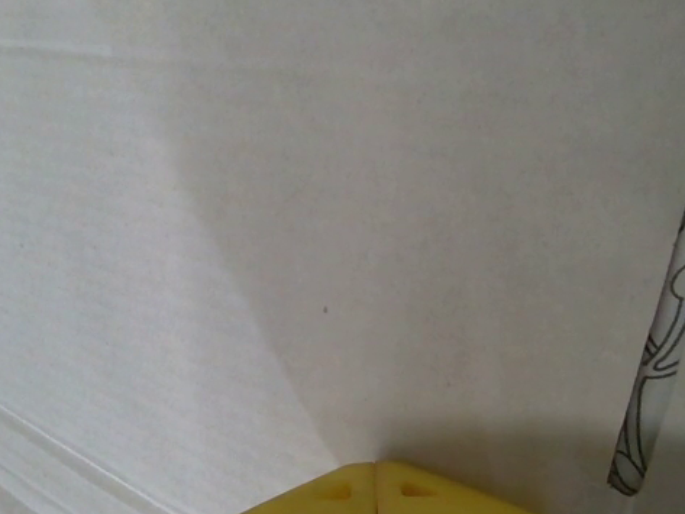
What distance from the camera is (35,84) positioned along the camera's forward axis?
0.13m

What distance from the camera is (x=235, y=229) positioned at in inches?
3.95

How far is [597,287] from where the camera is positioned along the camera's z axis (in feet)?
0.23

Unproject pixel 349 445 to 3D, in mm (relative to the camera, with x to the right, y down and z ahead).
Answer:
(1, 31, 93)

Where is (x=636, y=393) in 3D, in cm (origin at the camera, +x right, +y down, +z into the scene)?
(3.7, 1.7, 6.8)

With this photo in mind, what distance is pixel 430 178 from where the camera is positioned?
0.259 feet

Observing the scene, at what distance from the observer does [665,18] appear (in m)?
0.06

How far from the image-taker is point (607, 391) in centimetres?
7.0

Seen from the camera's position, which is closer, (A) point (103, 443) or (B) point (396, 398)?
(B) point (396, 398)

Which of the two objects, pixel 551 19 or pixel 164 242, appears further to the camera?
pixel 164 242

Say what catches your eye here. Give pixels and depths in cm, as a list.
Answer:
- white cardboard (336,159): 8.7 cm

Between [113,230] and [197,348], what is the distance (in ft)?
0.10

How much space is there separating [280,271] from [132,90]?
4.8 cm

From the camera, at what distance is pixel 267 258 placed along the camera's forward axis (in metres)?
0.10

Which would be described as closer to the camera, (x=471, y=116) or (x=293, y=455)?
(x=471, y=116)

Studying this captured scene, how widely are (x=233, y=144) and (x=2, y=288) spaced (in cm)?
8.8

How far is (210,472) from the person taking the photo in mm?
113

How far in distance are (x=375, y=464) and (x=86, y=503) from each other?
8.9cm
